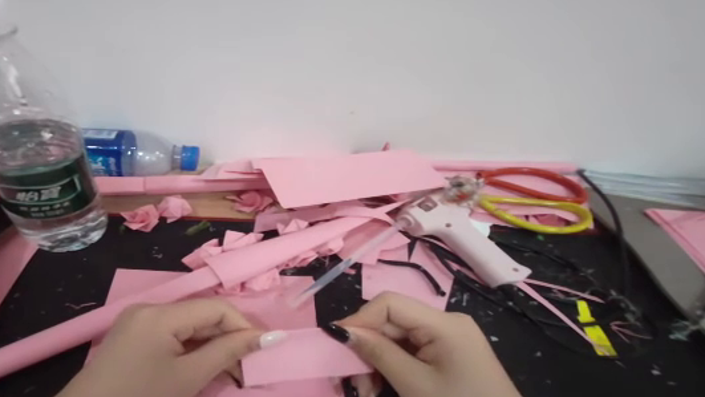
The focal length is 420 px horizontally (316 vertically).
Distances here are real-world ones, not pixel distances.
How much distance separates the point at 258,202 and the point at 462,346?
0.217 metres

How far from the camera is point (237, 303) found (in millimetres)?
292

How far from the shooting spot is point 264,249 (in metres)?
0.305

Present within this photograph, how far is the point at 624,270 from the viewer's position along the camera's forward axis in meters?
0.405

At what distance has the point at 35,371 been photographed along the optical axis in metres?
0.214

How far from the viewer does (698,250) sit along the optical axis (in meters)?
0.431

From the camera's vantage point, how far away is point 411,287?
1.121ft

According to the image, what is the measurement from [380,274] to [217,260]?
5.19 inches

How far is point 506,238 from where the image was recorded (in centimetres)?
41.8

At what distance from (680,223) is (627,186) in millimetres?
69

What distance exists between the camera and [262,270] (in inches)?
11.66

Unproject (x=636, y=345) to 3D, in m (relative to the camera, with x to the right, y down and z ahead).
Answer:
(0.201, 0.144, 0.359)

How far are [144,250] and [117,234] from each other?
31 millimetres

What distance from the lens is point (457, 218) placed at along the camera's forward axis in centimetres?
38.2

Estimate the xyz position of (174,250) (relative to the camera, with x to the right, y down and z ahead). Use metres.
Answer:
(-0.144, 0.056, 0.317)

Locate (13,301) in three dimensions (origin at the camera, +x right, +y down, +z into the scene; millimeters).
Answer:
(-235, 96, 248)
